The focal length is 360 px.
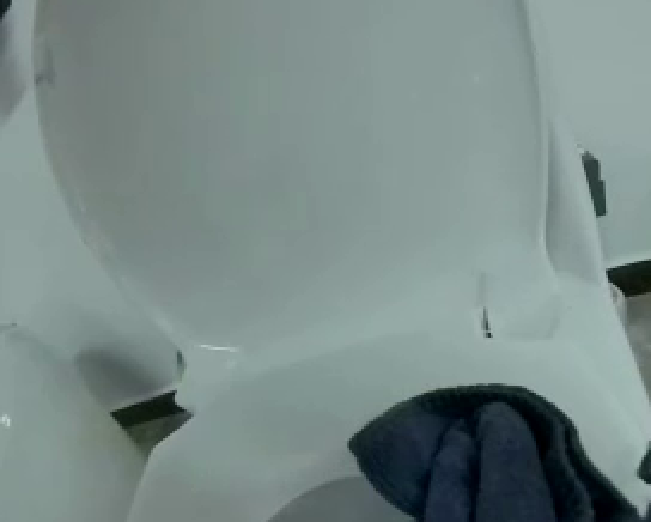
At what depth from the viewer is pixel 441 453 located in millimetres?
89

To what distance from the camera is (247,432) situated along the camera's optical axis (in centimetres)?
24.0

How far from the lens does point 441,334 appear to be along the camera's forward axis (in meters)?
0.201

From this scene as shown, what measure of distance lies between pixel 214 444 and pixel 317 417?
3.19 inches

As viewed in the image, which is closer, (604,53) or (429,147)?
(429,147)

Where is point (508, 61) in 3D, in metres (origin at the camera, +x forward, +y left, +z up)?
(0.174, -0.086, 0.113)

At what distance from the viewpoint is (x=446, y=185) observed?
0.714 feet

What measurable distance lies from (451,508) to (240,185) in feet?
0.791

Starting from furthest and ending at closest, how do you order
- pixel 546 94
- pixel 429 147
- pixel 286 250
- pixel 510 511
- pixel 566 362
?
pixel 286 250 > pixel 429 147 > pixel 546 94 > pixel 566 362 > pixel 510 511

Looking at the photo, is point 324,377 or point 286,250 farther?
point 286,250

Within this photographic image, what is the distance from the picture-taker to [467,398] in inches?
3.86

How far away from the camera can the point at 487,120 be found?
192mm

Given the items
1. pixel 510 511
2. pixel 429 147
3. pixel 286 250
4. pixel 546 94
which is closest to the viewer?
pixel 510 511

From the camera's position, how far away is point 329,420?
0.713 feet

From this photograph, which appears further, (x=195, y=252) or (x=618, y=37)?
(x=618, y=37)

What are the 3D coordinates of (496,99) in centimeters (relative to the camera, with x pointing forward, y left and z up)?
(18.5, -8.5, 9.4)

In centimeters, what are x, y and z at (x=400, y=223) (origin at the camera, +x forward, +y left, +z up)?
(23.9, -4.7, 2.5)

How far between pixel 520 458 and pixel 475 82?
0.192 meters

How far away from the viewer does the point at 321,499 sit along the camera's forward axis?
8.02 inches

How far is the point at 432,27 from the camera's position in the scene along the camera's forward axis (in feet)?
0.609

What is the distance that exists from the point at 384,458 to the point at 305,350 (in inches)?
6.66

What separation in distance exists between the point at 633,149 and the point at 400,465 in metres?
0.605

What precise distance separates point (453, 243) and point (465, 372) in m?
0.092
